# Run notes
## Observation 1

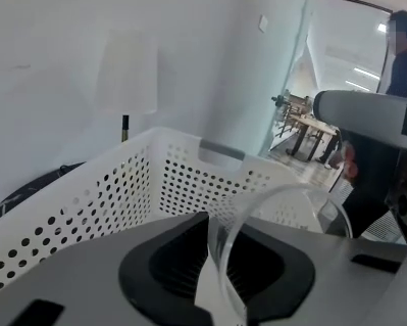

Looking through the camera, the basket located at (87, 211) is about 6.2 inches away.
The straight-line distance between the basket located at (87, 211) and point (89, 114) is 13.8 inches.
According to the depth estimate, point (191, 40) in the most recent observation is 18.1 inches from the camera.
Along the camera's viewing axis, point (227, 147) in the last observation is 10.5 inches out.
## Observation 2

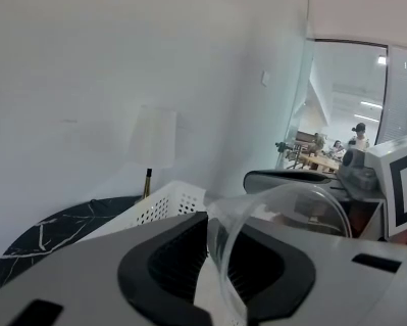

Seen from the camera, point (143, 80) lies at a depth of 18.5 inches.
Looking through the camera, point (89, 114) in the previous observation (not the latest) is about 14.7 inches away.
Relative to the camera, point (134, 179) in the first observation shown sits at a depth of 9.6 inches.
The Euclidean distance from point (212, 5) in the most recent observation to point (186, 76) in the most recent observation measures 14.6 inches.
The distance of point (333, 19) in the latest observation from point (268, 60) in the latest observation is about 56.0 inches.
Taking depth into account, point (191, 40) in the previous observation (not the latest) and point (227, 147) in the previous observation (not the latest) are 18.8 inches apart.
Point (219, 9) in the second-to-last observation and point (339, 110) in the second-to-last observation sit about 27.7 inches from each other.
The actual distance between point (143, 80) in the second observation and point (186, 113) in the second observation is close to 9.1 inches.
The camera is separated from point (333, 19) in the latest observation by 38.3 inches.
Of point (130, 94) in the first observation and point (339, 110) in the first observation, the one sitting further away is point (130, 94) in the first observation.
